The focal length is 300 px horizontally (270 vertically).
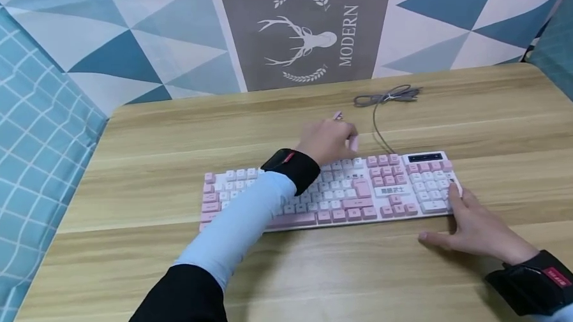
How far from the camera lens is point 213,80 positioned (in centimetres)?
67.8

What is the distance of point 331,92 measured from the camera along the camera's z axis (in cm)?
67.3

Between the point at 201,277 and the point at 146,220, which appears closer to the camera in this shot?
the point at 201,277

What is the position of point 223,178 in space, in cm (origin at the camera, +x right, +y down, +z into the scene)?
(-11.2, 3.5, 53.1)

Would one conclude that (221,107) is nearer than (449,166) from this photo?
No

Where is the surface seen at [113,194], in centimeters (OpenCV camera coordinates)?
(-32.1, 6.9, 55.7)

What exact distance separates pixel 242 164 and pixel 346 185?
0.660ft

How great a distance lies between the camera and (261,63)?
2.114 ft

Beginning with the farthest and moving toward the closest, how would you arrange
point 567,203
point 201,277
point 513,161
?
point 513,161
point 567,203
point 201,277

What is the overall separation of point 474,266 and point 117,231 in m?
0.56

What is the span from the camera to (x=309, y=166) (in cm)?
41.3

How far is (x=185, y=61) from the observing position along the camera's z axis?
0.62 metres

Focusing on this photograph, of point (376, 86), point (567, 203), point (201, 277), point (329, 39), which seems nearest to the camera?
point (201, 277)

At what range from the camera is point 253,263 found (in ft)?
1.51

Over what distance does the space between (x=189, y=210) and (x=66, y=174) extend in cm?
29.0

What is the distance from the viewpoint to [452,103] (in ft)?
2.01

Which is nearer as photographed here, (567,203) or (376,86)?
(567,203)

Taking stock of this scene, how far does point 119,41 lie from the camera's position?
58.0cm

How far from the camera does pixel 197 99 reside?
713 millimetres

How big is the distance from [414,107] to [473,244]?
1.155 feet

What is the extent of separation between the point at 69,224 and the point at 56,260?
0.07 meters

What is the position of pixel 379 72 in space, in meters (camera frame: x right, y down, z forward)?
(0.216, -0.229, 0.673)

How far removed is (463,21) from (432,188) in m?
0.38
